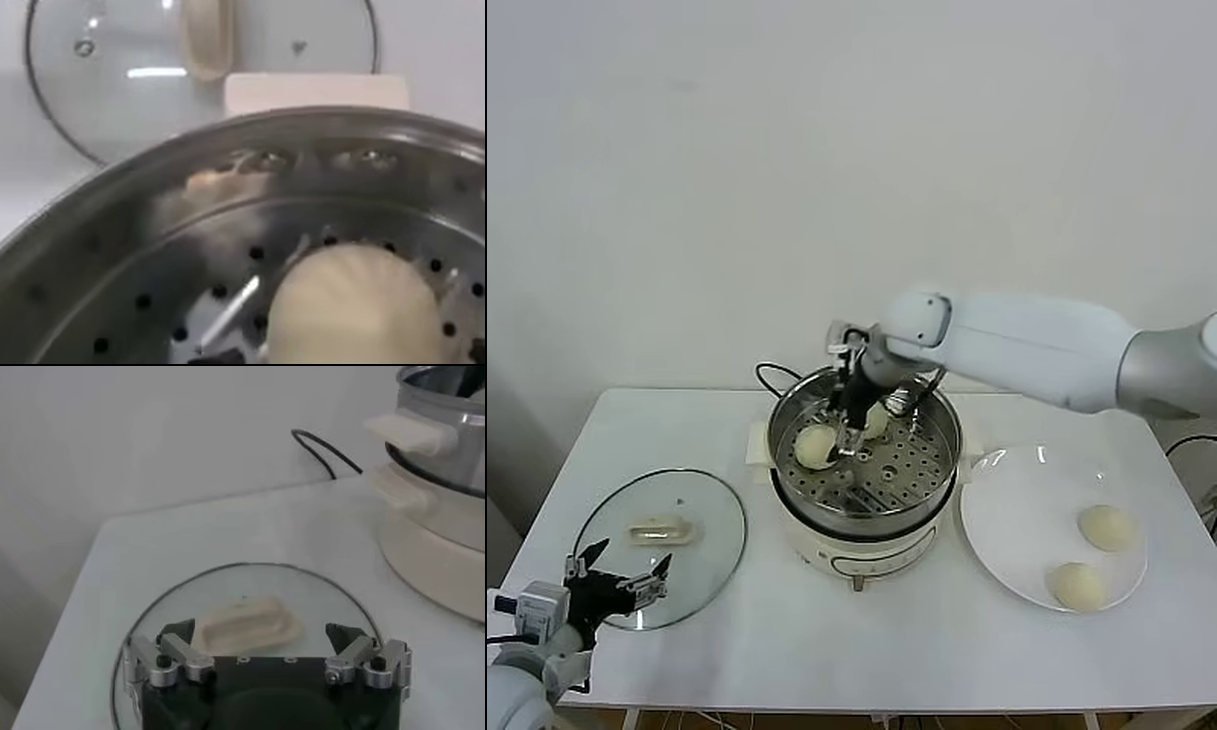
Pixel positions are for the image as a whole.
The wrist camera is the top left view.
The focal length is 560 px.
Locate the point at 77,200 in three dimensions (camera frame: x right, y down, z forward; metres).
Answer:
(-0.053, 0.007, 0.194)

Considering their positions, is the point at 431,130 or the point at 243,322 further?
the point at 243,322

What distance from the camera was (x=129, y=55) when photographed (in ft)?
1.550

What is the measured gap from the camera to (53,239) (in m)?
0.193

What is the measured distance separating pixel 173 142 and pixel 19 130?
28.8 cm

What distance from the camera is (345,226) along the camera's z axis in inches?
10.40

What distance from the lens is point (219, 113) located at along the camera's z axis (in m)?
0.447

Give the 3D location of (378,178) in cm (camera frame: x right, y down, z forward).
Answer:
(6.0, -0.2, 24.1)

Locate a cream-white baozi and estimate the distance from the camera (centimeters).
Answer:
(354, 325), 19.9 centimeters

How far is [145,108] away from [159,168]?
258 mm

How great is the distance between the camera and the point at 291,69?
45.7cm

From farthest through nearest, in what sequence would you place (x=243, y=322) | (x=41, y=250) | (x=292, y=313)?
(x=243, y=322), (x=292, y=313), (x=41, y=250)

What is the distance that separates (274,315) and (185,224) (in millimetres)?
56

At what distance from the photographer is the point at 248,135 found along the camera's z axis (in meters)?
0.210

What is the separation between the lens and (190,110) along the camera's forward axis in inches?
17.75

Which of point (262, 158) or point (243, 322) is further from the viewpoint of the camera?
point (243, 322)

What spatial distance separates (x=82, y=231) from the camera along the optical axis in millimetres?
203

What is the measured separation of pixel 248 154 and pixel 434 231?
0.104m
